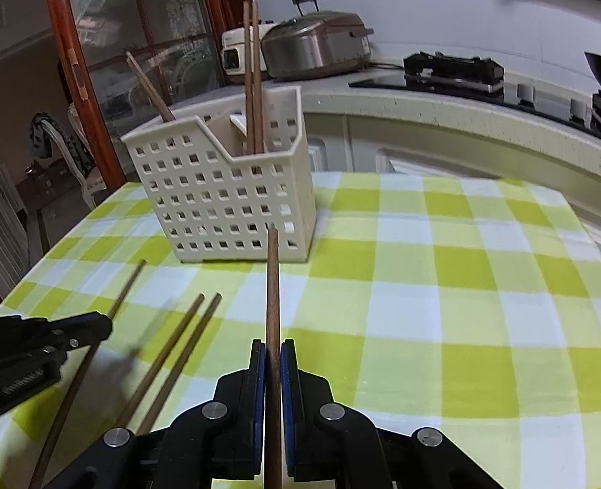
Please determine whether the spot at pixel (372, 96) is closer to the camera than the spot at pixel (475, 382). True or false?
False

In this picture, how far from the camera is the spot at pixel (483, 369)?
That's 0.173 meters.

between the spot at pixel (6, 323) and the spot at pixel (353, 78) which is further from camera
That's the spot at pixel (353, 78).

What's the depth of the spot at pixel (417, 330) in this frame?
Close to 0.211 meters.

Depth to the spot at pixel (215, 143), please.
About 0.223 meters.

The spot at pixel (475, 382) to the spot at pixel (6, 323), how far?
Somewhere around 0.322 meters.

